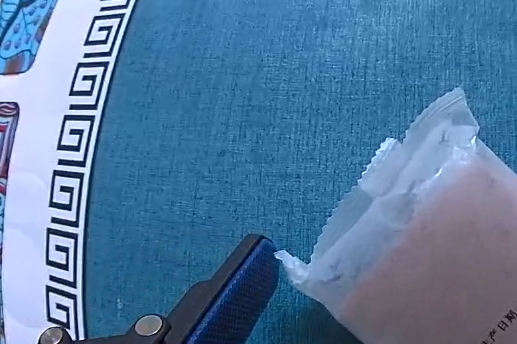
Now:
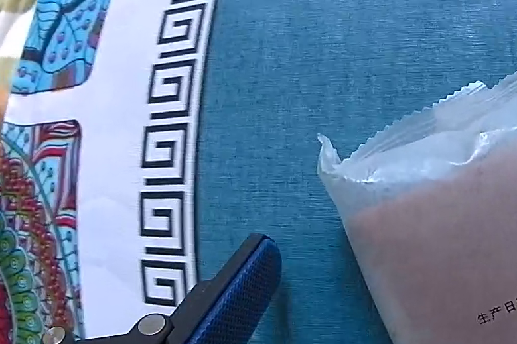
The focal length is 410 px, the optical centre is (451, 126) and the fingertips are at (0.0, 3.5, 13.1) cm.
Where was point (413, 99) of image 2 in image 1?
[265, 113]
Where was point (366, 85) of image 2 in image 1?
[230, 98]
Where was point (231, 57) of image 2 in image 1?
[135, 63]
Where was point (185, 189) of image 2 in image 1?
[85, 171]
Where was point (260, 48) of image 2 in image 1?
[157, 57]
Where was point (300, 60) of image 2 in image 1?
[184, 71]
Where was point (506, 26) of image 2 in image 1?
[365, 51]
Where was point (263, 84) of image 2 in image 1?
[153, 89]
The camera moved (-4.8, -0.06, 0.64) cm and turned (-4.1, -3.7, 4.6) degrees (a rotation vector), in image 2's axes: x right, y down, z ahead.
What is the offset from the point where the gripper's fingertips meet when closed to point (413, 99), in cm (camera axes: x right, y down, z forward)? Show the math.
Same point in image 1: (265, 113)
Lens distortion: too large to triangulate
Depth by eye ≈ 14.2 cm
Right of the camera = (x - centre x) · depth / focal length = (413 - 451) · 14.2 / 410 = -1.3 cm
Down from the camera = (y - centre y) · depth / focal length = (99 - 126) · 14.2 / 410 = -0.9 cm
From the fingertips = (right, down, depth) - fingertips = (-1.3, -0.9, 14.2) - (0.0, 3.5, 13.1) = (-1.3, -4.4, 1.1) cm
Would closing now pinch that exact spot? no
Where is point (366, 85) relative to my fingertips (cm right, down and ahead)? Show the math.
Same point in image 1: (230, 98)
Lens distortion: too large to triangulate
Depth by eye ≈ 14.2 cm
Right of the camera = (x - centre x) · depth / focal length = (366 - 451) · 14.2 / 410 = -2.9 cm
Down from the camera = (y - centre y) · depth / focal length = (85 - 126) · 14.2 / 410 = -1.4 cm
From the fingertips = (right, down, depth) - fingertips = (-2.9, -1.4, 14.2) - (0.0, 3.5, 13.1) = (-2.9, -4.9, 1.1) cm
Would closing now pinch that exact spot? no
